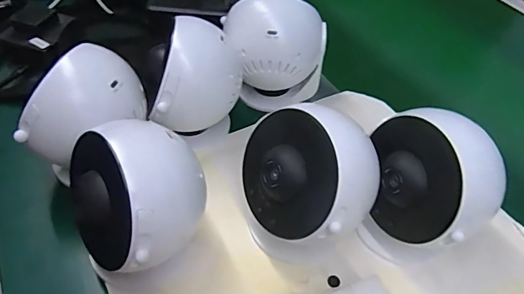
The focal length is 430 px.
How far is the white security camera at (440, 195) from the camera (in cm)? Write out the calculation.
Edge pixels: (424, 108), (424, 260)
Real size ≈ 12.3 cm
Apparent size = 260 - 108 = 152 px
Distance = focal length · real size / apparent size = 430 · 12.3 / 152 = 34.8 cm
